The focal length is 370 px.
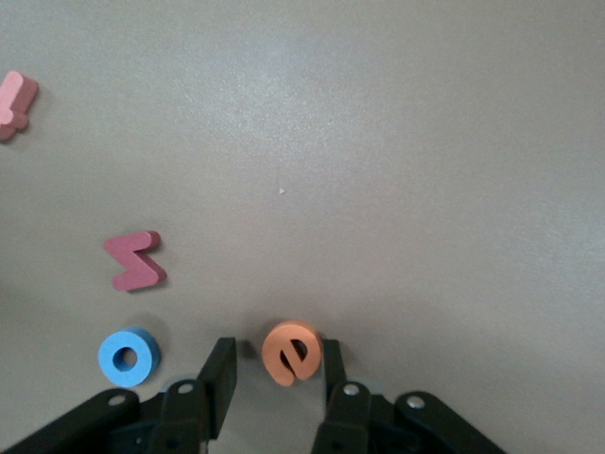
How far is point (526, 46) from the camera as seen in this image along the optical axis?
15.8 cm

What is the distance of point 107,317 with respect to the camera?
0.170 m

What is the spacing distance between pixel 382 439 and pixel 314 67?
0.147m

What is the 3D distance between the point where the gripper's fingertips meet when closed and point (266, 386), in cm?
1.3

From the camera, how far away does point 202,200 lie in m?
0.167

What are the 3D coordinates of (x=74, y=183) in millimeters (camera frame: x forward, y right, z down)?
(172, -109, -21)

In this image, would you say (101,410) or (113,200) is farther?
(113,200)

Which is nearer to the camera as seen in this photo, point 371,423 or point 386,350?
point 371,423

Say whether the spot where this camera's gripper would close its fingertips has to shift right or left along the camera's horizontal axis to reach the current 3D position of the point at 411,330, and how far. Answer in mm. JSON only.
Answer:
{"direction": "right", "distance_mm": 58}

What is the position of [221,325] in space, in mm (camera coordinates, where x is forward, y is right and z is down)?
(166, -38, 44)

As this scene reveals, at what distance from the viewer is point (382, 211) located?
0.162 metres

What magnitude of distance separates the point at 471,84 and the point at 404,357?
0.123 m

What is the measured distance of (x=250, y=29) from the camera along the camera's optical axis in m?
0.167

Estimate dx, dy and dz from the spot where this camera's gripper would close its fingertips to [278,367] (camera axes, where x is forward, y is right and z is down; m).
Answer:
(-0.008, 0.000, 0.000)

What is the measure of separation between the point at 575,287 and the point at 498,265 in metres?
0.033

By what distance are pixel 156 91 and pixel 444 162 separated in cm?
13.5

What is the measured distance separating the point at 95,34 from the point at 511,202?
0.676 ft

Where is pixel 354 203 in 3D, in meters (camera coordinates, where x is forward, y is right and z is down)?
(0.162, 0.022, -0.011)

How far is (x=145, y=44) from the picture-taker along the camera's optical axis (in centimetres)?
17.0

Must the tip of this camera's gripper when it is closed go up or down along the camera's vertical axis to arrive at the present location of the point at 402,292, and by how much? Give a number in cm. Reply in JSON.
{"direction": "up", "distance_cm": 3.1}

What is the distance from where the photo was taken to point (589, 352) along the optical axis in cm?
15.5

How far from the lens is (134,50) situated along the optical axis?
6.71 inches

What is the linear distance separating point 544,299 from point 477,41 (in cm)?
11.6

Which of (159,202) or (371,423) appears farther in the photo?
(159,202)

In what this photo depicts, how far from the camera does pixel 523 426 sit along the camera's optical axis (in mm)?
157
